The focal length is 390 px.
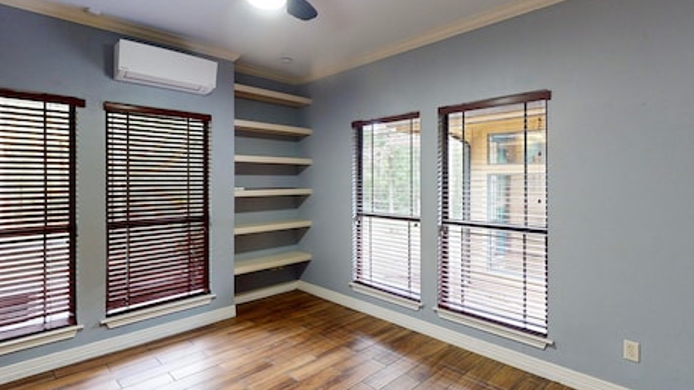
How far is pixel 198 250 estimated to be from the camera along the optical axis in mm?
3630

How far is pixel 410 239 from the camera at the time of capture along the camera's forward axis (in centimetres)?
360

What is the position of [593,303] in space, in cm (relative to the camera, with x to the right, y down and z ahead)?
(156, 68, 247)

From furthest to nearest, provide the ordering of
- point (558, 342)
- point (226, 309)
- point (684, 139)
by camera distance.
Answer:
point (226, 309) > point (558, 342) > point (684, 139)

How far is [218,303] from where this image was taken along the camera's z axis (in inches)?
148

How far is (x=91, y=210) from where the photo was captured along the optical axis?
9.77 feet

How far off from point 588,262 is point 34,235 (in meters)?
3.74

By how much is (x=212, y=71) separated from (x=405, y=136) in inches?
72.3

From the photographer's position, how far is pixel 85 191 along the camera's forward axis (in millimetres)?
2949

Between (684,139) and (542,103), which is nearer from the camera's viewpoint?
(684,139)

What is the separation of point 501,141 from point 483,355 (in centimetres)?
164

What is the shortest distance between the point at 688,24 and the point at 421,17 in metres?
1.61

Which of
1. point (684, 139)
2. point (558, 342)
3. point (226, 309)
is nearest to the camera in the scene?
point (684, 139)

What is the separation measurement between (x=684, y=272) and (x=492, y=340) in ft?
4.31

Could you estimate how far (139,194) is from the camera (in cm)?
323

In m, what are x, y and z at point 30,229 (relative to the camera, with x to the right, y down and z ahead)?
(-2.20, 0.23, 2.74)

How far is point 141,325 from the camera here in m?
3.28

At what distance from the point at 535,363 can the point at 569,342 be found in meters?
0.29

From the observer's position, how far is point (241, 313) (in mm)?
3958

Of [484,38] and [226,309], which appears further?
[226,309]

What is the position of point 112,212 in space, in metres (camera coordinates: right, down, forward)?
(-1.85, 0.13, 3.09)

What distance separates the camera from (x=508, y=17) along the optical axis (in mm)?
2761

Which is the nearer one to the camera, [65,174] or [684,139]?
[684,139]
